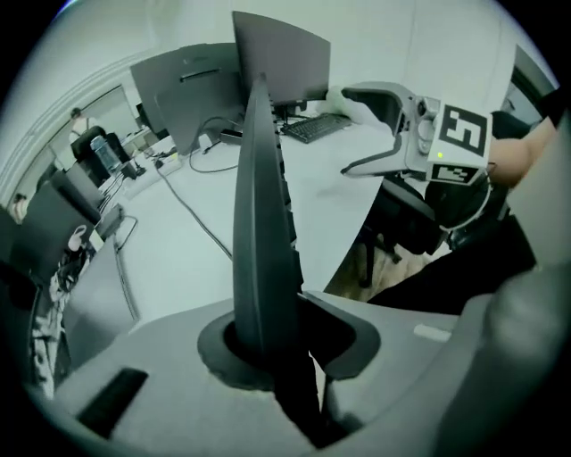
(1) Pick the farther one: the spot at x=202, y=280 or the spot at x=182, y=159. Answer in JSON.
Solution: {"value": "spot at x=182, y=159"}
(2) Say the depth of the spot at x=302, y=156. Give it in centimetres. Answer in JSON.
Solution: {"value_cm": 39.0}
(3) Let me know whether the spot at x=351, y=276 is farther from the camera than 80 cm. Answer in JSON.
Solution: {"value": true}
